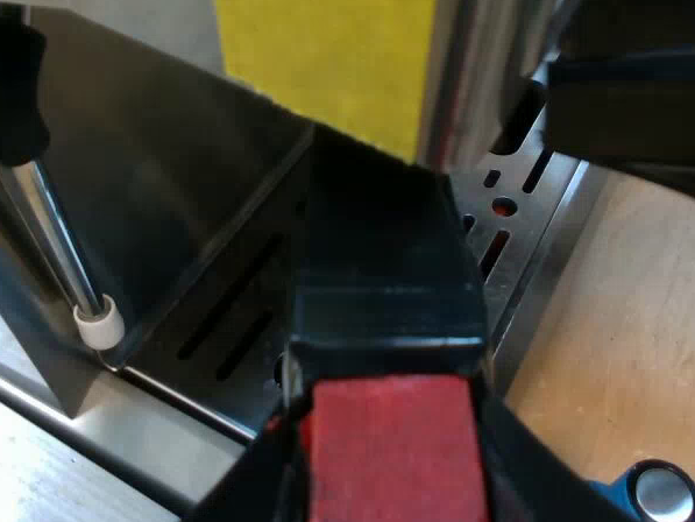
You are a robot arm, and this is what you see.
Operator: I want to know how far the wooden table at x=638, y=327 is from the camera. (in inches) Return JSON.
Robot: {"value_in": 13.4}
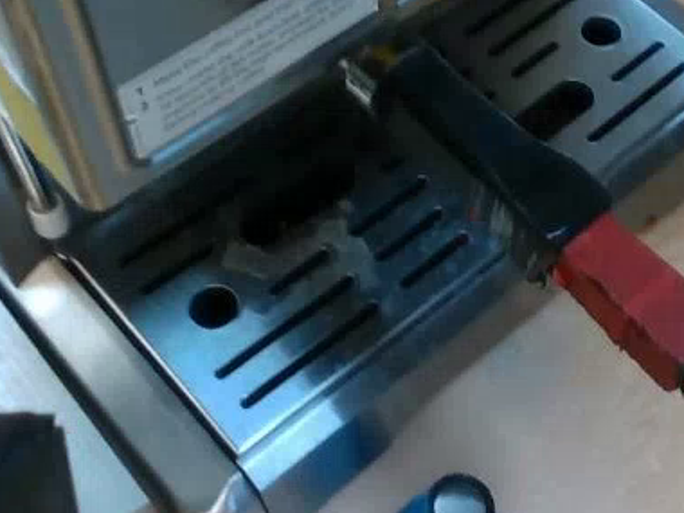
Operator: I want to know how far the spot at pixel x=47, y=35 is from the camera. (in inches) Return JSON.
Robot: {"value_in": 7.9}
